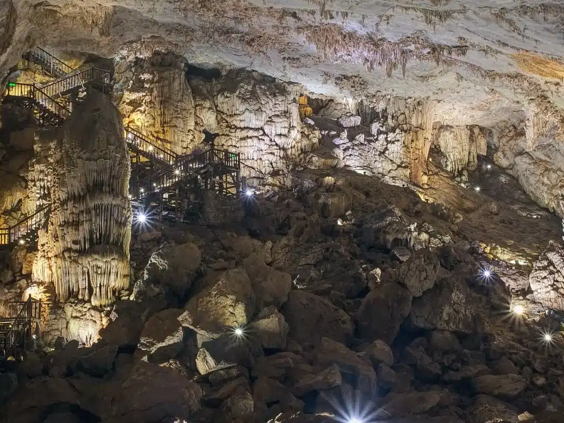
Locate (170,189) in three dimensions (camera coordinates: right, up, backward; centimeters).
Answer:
(-308, 61, -2045)

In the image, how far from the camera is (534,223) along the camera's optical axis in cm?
2604

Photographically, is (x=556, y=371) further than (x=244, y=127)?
No

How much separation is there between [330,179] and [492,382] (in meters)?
9.68

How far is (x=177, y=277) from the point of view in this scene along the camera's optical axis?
16.2m

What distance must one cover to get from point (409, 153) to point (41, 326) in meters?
14.7

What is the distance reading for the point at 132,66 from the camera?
24278mm

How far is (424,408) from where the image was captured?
43.4ft

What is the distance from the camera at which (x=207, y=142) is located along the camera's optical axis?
24.8m

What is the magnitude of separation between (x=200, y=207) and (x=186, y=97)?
16.4 ft

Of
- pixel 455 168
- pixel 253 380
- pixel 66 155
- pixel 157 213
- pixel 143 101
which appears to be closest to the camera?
pixel 253 380

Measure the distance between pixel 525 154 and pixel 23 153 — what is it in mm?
18016

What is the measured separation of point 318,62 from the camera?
76.3ft

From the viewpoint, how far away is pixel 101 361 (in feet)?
47.4

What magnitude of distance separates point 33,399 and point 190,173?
9423mm

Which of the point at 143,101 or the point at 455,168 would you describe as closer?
the point at 143,101

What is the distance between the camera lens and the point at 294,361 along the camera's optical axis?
14588mm

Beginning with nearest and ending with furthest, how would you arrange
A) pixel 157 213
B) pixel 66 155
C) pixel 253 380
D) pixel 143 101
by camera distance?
pixel 253 380
pixel 66 155
pixel 157 213
pixel 143 101

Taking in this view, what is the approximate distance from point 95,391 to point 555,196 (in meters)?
19.2

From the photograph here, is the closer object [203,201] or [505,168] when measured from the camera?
[203,201]

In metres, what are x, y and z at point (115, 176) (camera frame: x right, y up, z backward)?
(-3.78, 0.79, -16.80)

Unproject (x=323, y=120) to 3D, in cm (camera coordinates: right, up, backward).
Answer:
(149, 329, -2671)

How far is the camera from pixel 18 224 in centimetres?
1900
